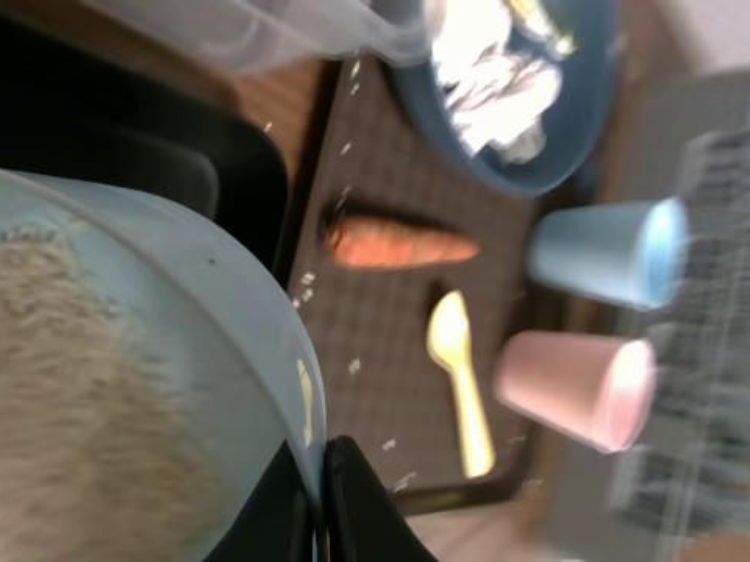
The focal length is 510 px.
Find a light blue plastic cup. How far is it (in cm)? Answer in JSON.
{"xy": [610, 248], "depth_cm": 34.4}
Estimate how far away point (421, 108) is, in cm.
26.9
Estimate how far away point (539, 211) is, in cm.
40.3
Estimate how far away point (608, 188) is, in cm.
47.9
